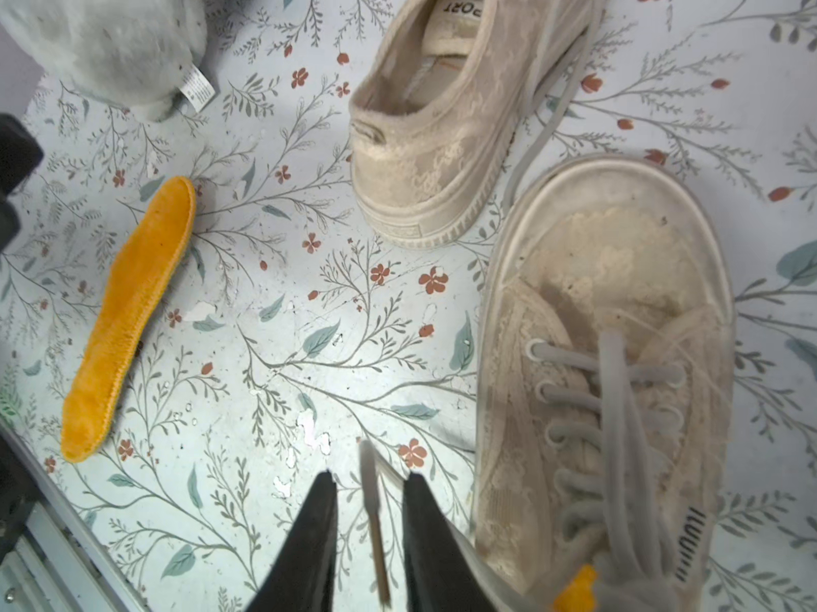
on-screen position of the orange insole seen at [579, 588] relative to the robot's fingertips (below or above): Below.
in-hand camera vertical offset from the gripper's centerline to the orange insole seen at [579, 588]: Down by 0.030 m.
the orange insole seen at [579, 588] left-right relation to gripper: Right.
